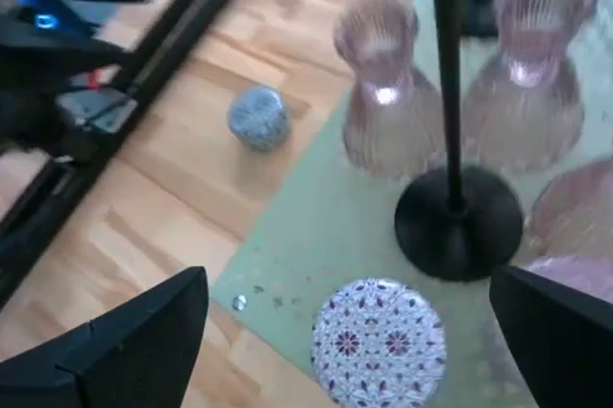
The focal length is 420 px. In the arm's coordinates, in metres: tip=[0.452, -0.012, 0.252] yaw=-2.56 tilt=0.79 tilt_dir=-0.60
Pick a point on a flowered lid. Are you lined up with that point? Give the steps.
Flowered lid: pixel (378, 350)
Where the gripper would land, going straight down: (413, 324)
Offset right in the picture ≈ -0.015 m
Offset up in the picture ≈ -0.010 m
Picture right, in the arm's axes = (cos(yaw), sin(yaw)) = (cos(-2.56), sin(-2.56)) = (-0.836, -0.549)
Picture up, in the arm's axes = (-sin(yaw), cos(yaw)) = (0.549, -0.836)
Move = offset right × picture right + offset up × picture up = -0.015 × (-0.836, -0.549) + (-0.010) × (0.549, -0.836) = (0.007, 0.017) m
New position = tip + move = (0.452, -0.012) + (0.007, 0.017) = (0.459, 0.005) m
Distance to move = √(0.007² + 0.017²) = 0.018 m
Lined up (within 0.02 m)? 0.018 < 0.02, so yes
